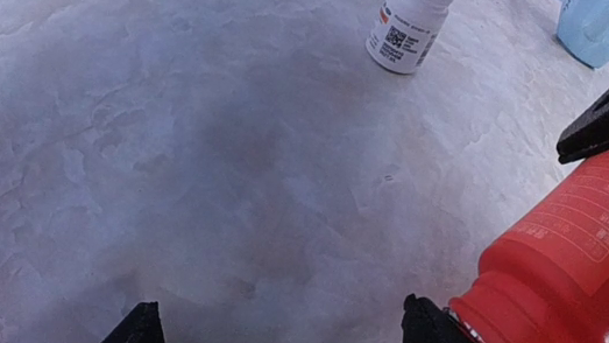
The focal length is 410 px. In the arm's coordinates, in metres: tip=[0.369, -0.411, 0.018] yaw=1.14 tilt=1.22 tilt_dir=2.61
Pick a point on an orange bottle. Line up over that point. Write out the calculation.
Orange bottle: pixel (558, 301)
Where the gripper would land: (266, 338)
Gap right in the picture ~ 0.042 m
Gap up in the picture ~ -0.013 m (measured parallel to the ground, though from here the point appears above the landing spot)
Picture right, in the arm's axes = (cos(yaw), sin(yaw)) = (cos(1.14), sin(1.14)) = (0.418, 0.909)
Picture up, in the arm's axes = (-sin(yaw), cos(yaw)) = (-0.909, 0.418)
Move = gap right * picture right + gap up * picture up = 0.042 * (0.418, 0.909) + (-0.013) * (-0.909, 0.418) = (0.029, 0.033) m
New position = tip + move = (0.369, -0.411) + (0.029, 0.033) = (0.398, -0.378) m
Length of the move = sqrt(0.029**2 + 0.033**2) = 0.044 m
Already lined up (within 0.02 m)? 0.044 >= 0.02, so no
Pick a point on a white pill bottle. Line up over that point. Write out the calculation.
White pill bottle: pixel (412, 15)
Where the gripper would land: (266, 338)
Gap right in the picture ~ 0.064 m
Gap up in the picture ~ 0.135 m
Picture right, in the arm's axes = (cos(yaw), sin(yaw)) = (cos(1.14), sin(1.14)) = (0.418, 0.909)
Picture up, in the arm's axes = (-sin(yaw), cos(yaw)) = (-0.909, 0.418)
Move = gap right * picture right + gap up * picture up = 0.064 * (0.418, 0.909) + 0.135 * (-0.909, 0.418) = (-0.096, 0.115) m
New position = tip + move = (0.369, -0.411) + (-0.096, 0.115) = (0.273, -0.296) m
Length of the move = sqrt((-0.096)**2 + 0.115**2) = 0.150 m
Already lined up (within 0.02 m)? 0.150 >= 0.02, so no
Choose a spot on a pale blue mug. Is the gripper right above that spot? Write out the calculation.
Pale blue mug: pixel (607, 4)
Where the gripper would land: (266, 338)
Gap right in the picture ~ 0.275 m
Gap up in the picture ~ 0.214 m
Picture right, in the arm's axes = (cos(yaw), sin(yaw)) = (cos(1.14), sin(1.14)) = (0.418, 0.909)
Picture up, in the arm's axes = (-sin(yaw), cos(yaw)) = (-0.909, 0.418)
Move = gap right * picture right + gap up * picture up = 0.275 * (0.418, 0.909) + 0.214 * (-0.909, 0.418) = (-0.080, 0.339) m
New position = tip + move = (0.369, -0.411) + (-0.080, 0.339) = (0.289, -0.072) m
Length of the move = sqrt((-0.080)**2 + 0.339**2) = 0.348 m
Lined up (within 0.02 m)? 0.348 >= 0.02, so no
